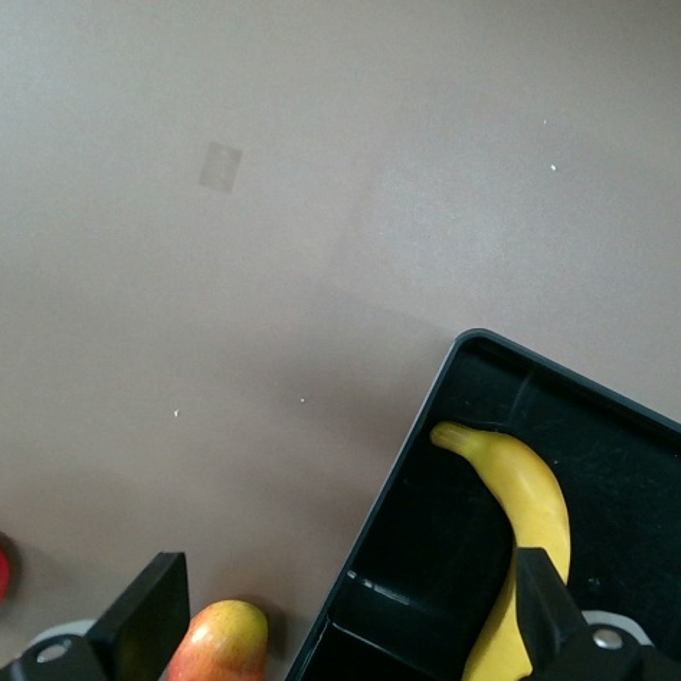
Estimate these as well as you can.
(1) In the image, which direction should the apple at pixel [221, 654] be nudged to increase its distance from the banana, left or right?
Solution: left
(2) If the box drawn around the banana is expanded until it covers the apple too, which vertical edge of the box stays where it was, the right or left one?
Solution: right
(3) Trimming the picture strip by strip from its top, does the banana survive longer than the apple?
Solution: no
